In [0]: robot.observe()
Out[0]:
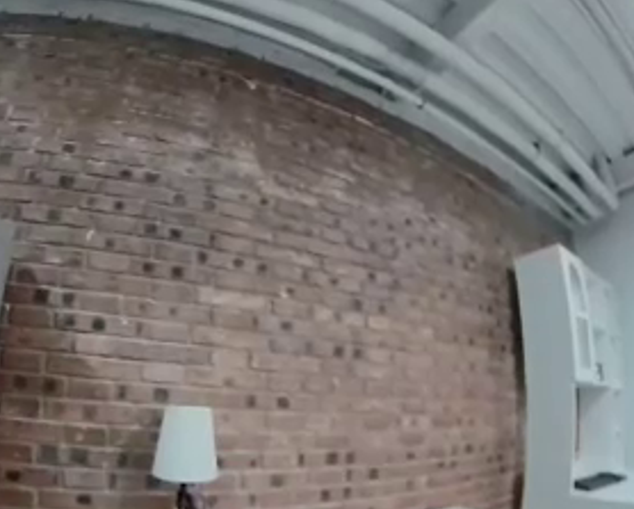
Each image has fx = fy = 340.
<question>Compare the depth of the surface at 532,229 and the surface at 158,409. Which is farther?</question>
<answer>Between the surface at 532,229 and the surface at 158,409, the object deeper in the scene is the surface at 532,229.</answer>
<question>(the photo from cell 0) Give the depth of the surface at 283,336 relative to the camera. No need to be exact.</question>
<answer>The surface at 283,336 sits 41 inches from the camera.</answer>
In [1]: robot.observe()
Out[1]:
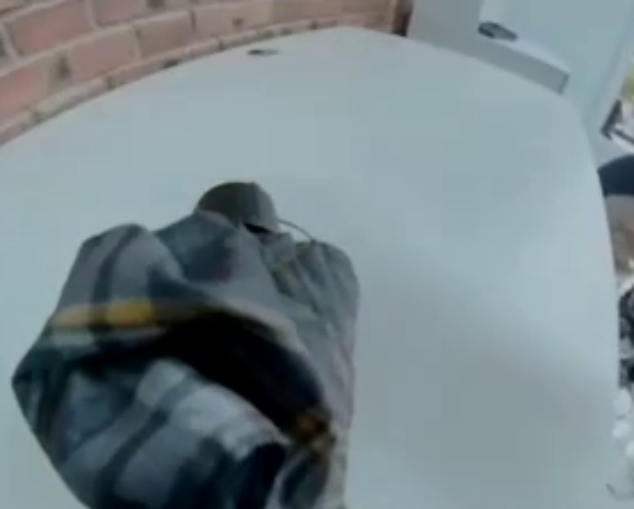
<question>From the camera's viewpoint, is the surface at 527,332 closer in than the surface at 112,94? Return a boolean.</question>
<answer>true</answer>
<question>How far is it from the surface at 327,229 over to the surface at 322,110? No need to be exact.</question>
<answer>The distance separating the surface at 327,229 and the surface at 322,110 is roughly 9 inches.</answer>
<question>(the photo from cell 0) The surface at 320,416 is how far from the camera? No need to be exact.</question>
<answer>Relative to the camera, the surface at 320,416 sits at a depth of 39 inches.</answer>
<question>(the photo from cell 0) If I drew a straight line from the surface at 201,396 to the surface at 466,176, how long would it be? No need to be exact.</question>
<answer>The real-world distance between the surface at 201,396 and the surface at 466,176 is approximately 70 inches.</answer>
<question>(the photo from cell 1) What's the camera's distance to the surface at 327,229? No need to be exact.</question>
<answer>The distance between the lens and the surface at 327,229 is 10 inches.</answer>
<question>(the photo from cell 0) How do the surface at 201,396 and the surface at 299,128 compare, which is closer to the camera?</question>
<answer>Between the surface at 201,396 and the surface at 299,128, the lens is nearest to the surface at 201,396.</answer>
